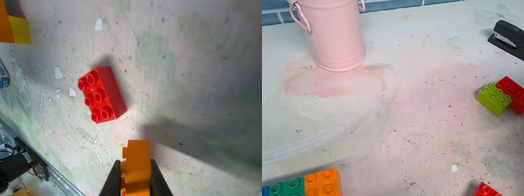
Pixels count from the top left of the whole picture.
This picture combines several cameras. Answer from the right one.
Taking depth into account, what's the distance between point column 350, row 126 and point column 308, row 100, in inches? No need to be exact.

Around 3 inches

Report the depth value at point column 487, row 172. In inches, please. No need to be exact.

Around 9 inches

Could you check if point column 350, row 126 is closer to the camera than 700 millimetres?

Yep

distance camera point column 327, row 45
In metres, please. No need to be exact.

Around 0.34 metres

